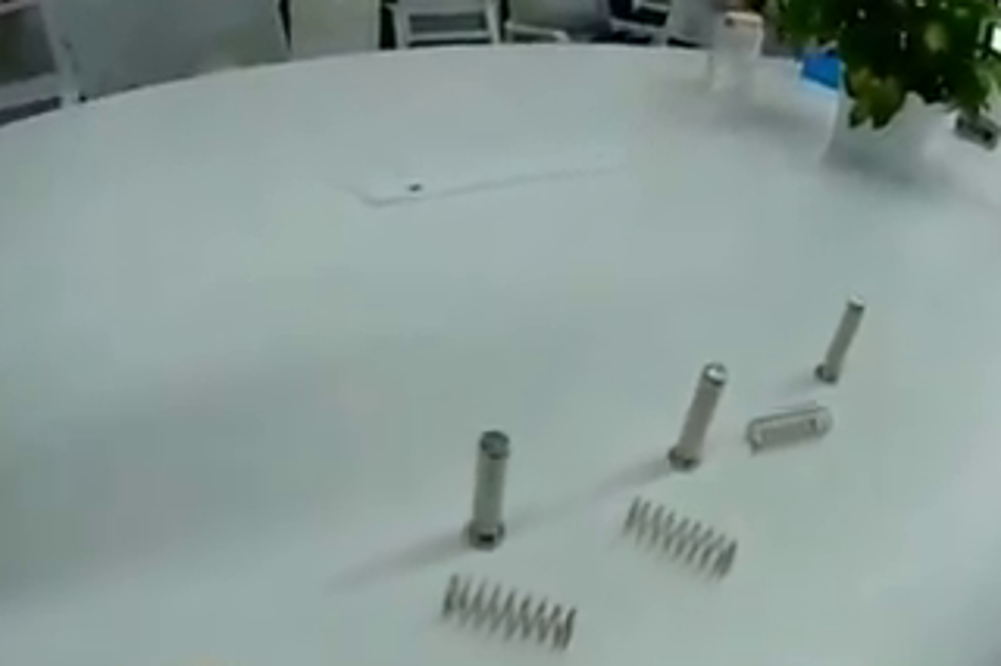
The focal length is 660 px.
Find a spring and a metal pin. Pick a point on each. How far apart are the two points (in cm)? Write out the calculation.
Spring: at (486, 608), depth ~ 25.7 cm
Metal pin: at (686, 454), depth ~ 32.1 cm
Gap in the image plane ~ 11.3 cm
Depth gap = 32.1 - 25.7 = 6.4 cm
Distance = sqrt(gap in the image plane**2 + depth gap**2) = sqrt(11.3**2 + 6.4**2) = 13.0 cm
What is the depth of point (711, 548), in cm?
28.4
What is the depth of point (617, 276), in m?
0.465
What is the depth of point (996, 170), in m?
0.966
